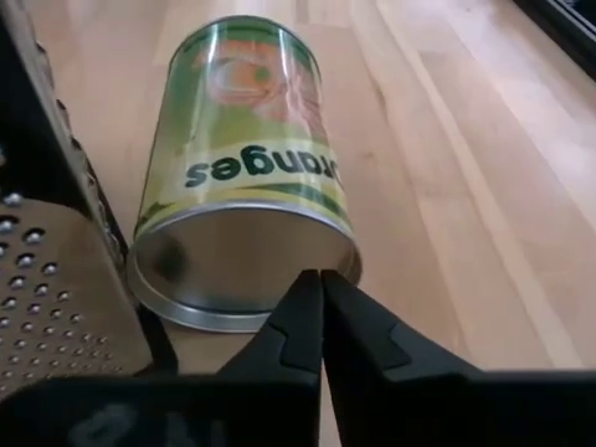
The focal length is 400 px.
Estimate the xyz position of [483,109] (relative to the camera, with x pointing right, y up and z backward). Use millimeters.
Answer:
(123, 75, -269)

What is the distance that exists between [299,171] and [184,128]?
38mm

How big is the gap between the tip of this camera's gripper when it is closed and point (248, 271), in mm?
24

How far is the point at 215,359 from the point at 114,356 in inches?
1.60

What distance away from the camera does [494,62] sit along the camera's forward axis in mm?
317

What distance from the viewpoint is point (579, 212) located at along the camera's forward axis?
0.216 m

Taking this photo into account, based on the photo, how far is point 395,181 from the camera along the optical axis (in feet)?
0.688

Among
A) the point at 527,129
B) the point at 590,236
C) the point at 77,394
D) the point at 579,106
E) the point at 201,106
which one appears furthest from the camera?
the point at 579,106

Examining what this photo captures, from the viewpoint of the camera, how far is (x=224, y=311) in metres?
0.134

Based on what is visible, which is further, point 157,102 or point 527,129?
point 527,129

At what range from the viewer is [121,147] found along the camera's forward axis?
195 mm

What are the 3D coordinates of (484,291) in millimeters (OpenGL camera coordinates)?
(80, -29, -174)

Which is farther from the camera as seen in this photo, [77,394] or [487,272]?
[487,272]

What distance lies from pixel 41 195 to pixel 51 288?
2.2cm

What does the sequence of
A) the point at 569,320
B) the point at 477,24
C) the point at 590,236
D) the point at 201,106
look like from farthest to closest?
the point at 477,24 > the point at 590,236 > the point at 569,320 > the point at 201,106

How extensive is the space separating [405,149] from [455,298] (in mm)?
95

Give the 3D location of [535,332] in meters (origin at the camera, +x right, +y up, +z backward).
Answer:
(0.096, -0.044, -0.164)

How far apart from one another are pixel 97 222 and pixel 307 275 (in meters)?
0.049

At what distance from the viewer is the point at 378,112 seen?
0.816 feet

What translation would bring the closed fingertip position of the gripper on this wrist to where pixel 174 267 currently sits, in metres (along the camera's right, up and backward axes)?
(-0.043, 0.006, -0.004)

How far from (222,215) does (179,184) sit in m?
0.016

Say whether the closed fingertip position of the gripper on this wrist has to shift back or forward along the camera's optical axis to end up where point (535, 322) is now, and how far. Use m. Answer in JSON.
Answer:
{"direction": "forward", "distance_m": 0.058}

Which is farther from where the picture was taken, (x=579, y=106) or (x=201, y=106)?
(x=579, y=106)

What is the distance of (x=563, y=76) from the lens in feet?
1.048

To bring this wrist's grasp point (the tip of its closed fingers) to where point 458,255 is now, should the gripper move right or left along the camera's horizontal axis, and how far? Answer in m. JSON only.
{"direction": "right", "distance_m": 0.065}

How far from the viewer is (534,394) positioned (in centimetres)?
3.5

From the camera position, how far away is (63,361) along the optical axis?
9.1 centimetres
